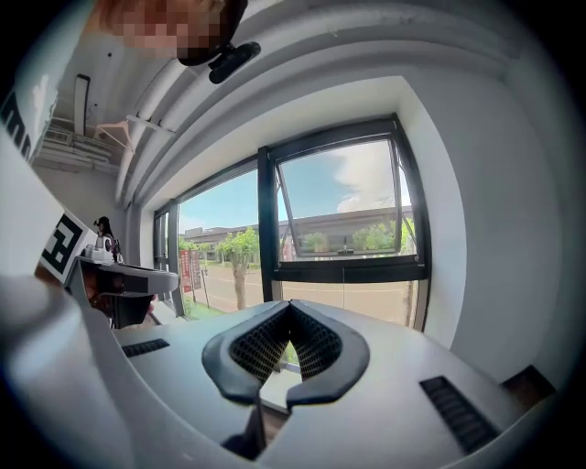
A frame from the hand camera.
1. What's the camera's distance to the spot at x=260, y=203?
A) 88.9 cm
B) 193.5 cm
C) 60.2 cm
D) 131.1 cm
A
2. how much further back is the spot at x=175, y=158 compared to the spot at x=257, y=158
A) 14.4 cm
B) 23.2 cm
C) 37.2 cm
A
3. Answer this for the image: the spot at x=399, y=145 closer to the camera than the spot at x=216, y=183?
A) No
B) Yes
B
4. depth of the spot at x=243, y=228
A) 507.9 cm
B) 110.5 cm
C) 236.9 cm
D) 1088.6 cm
B
